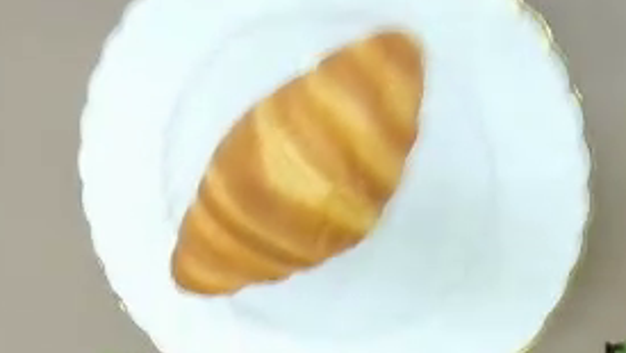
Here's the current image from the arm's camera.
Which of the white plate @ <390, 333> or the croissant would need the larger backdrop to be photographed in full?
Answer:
the white plate
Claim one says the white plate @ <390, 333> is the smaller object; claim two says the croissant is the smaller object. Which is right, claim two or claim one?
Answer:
claim two
